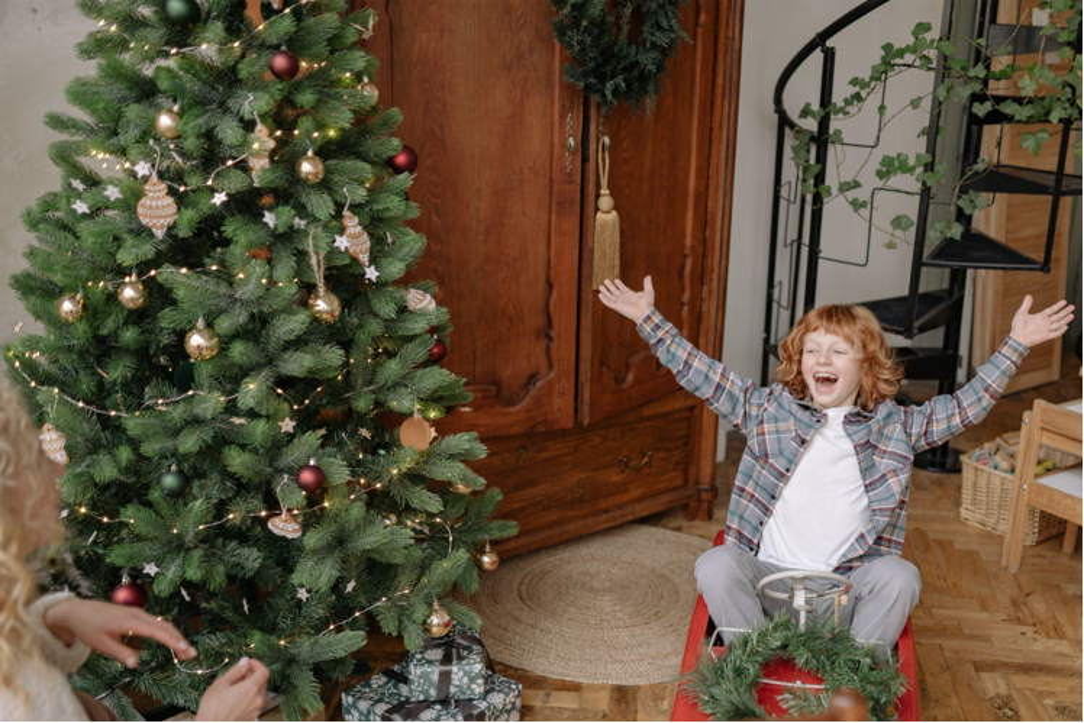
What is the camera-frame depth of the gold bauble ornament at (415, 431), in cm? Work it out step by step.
Edges: (402, 421), (429, 445)
Real span across the view ~ 7.7 cm
Span in the image = sqrt((429 - 402)**2 + (445 - 421)**2) = 36 px
Focal length ~ 990 px
Depth = focal length * real span / span in the image = 990 * 7.7 / 36 = 211.8 cm
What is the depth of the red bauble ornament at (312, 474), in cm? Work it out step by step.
Edges: (301, 467), (320, 489)
Real span across the view ~ 5.6 cm
Span in the image = sqrt((320 - 301)**2 + (489 - 467)**2) = 29 px
Depth = focal length * real span / span in the image = 990 * 5.6 / 29 = 191.2 cm
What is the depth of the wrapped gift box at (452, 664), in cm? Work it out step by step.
Edges: (407, 664), (486, 664)
Real span across the view ~ 17.5 cm
Span in the image = 486 - 407 = 79 px
Depth = focal length * real span / span in the image = 990 * 17.5 / 79 = 219.3 cm
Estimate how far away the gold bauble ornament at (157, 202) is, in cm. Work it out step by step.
Edges: (143, 186), (176, 219)
Real span across the view ~ 8.5 cm
Span in the image = sqrt((176 - 143)**2 + (219 - 186)**2) = 47 px
Depth = focal length * real span / span in the image = 990 * 8.5 / 47 = 179.0 cm
